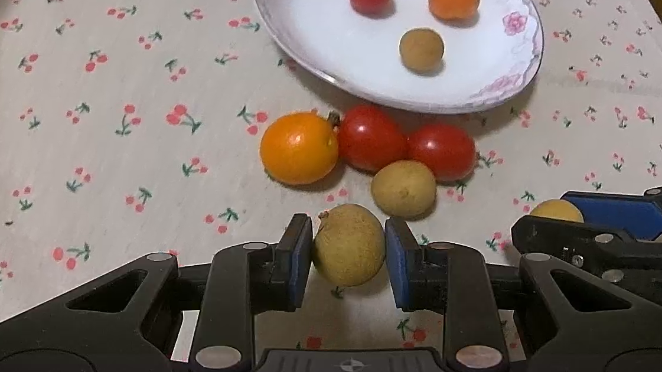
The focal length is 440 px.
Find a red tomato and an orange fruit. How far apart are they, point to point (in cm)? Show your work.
Red tomato: at (374, 140), depth ~ 20.6 cm
Orange fruit: at (298, 145), depth ~ 19.3 cm
Difference across the image ~ 3.4 cm
Depth difference = 20.6 - 19.3 = 1.3 cm
Total distance = sqrt(difference across the image**2 + depth difference**2) = sqrt(3.4**2 + 1.3**2) = 3.6 cm
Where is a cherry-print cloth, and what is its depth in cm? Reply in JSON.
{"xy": [108, 97], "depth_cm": 21.3}
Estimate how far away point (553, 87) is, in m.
0.284
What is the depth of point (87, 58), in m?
0.222
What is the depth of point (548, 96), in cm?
27.8
